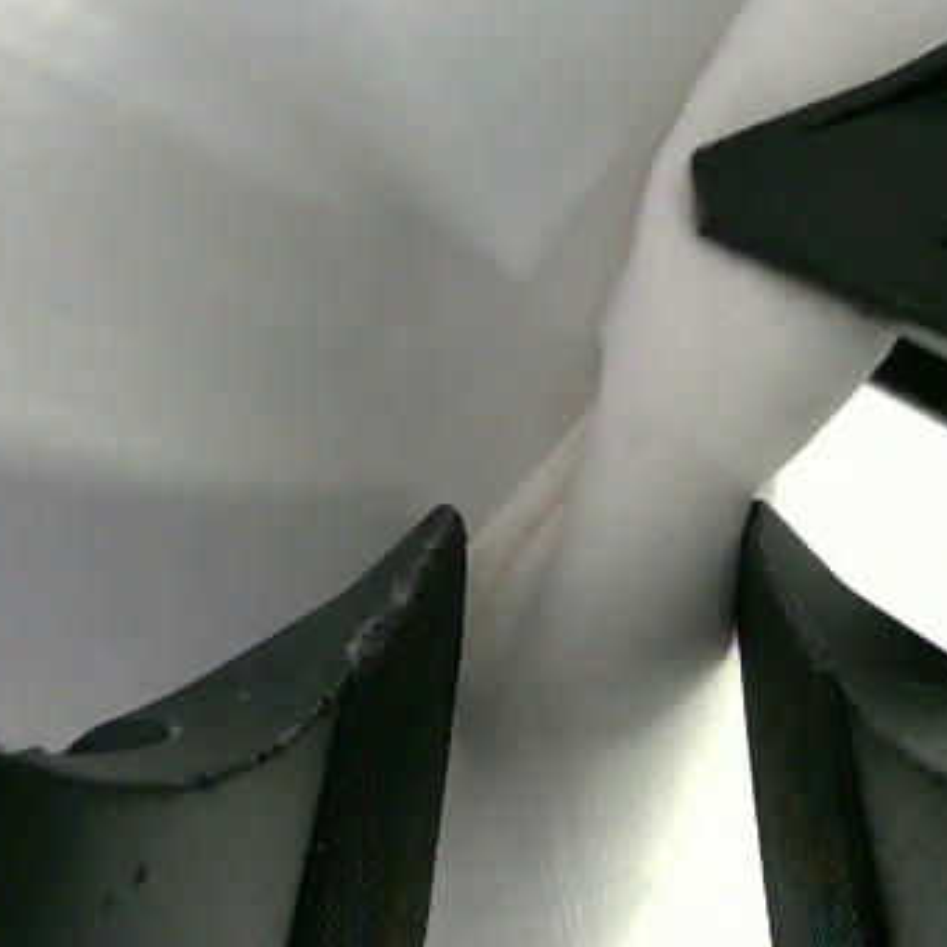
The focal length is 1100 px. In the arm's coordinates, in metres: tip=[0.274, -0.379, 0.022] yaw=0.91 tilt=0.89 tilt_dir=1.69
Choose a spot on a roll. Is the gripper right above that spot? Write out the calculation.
Roll: pixel (725, 399)
Where the gripper would land: (524, 481)
Gap right in the picture: about 0.018 m
Gap up in the picture: about 0.014 m
Picture right, in the arm's axes = (cos(yaw), sin(yaw)) = (cos(0.91), sin(0.91)) = (0.614, 0.790)
Picture up, in the arm's axes = (-sin(yaw), cos(yaw)) = (-0.790, 0.614)
Move = gap right * picture right + gap up * picture up = 0.018 * (0.614, 0.790) + 0.014 * (-0.790, 0.614) = (0.000, 0.023) m
New position = tip + move = (0.274, -0.379) + (0.000, 0.023) = (0.274, -0.356) m
Length of the move = sqrt(0.000^2 + 0.023^2) = 0.023 m
Lined up (within 0.02 m)? 0.023 >= 0.02, so no
